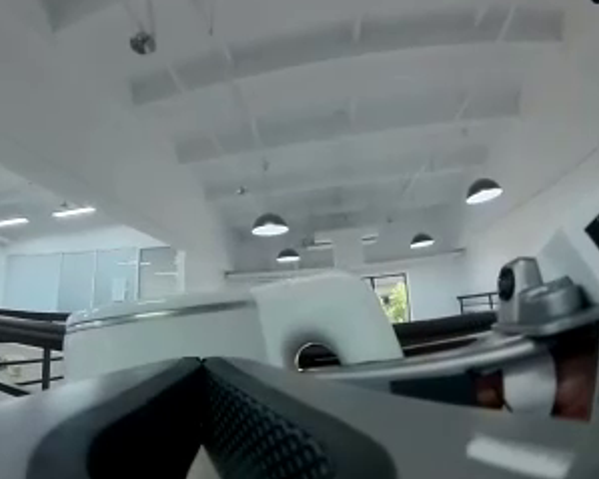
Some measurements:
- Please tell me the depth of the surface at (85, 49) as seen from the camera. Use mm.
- The estimated depth of the surface at (85, 49) from the camera is 2044 mm.
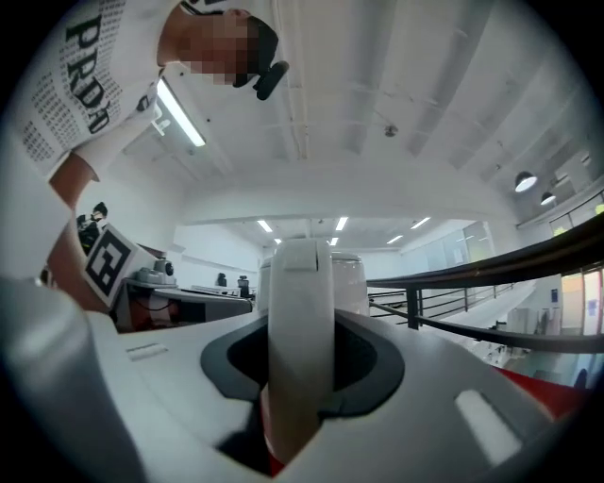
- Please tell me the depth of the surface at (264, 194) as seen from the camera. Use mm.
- The estimated depth of the surface at (264, 194) from the camera is 2532 mm.
